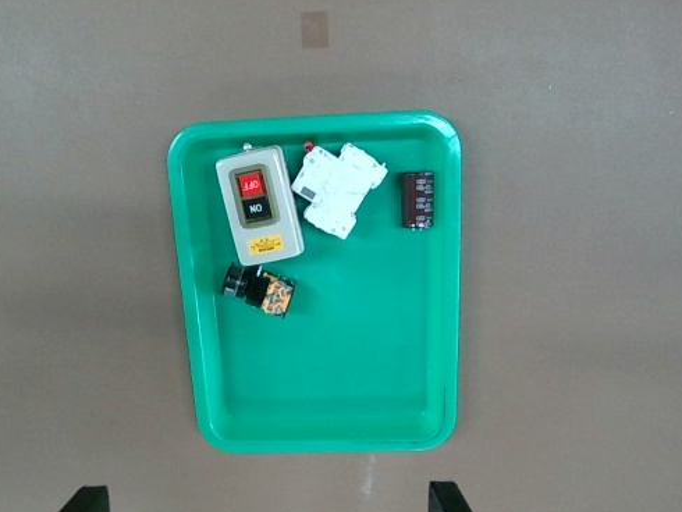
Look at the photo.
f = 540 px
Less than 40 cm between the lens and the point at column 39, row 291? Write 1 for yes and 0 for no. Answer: 0
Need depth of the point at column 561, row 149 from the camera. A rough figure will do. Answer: About 51 cm
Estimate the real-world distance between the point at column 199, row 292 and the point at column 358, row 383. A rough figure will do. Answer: About 19 cm
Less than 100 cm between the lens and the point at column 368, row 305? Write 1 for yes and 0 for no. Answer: 1
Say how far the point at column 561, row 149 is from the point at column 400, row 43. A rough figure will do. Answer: About 17 cm
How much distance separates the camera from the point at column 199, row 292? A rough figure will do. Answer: About 52 cm
